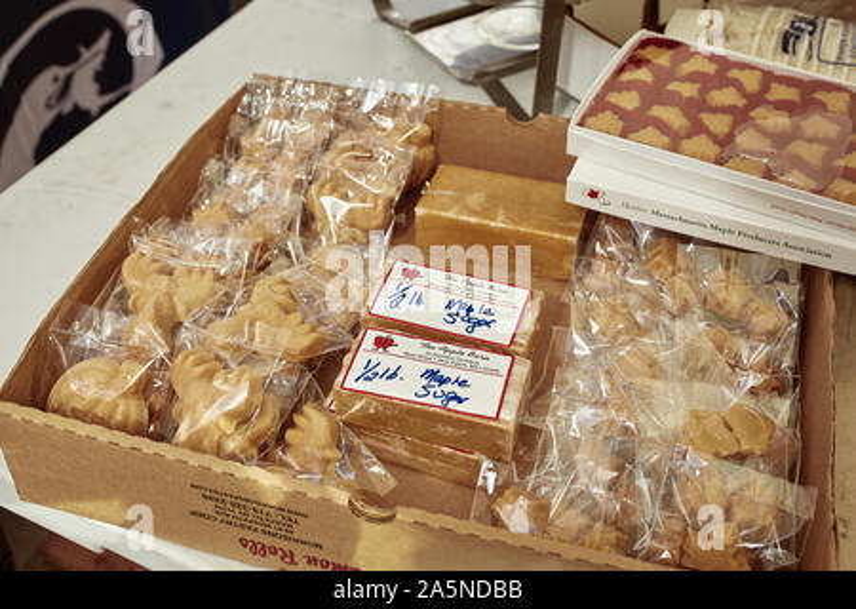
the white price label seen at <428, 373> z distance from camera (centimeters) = 61
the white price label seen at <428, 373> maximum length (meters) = 0.08
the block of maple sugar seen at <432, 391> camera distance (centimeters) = 60
